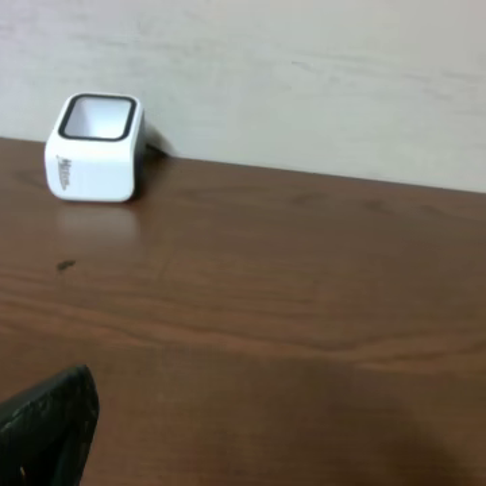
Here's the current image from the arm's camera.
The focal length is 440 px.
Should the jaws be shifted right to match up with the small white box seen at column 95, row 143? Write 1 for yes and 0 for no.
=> 0
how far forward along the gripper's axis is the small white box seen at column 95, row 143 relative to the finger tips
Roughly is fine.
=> About 15 in along the axis.
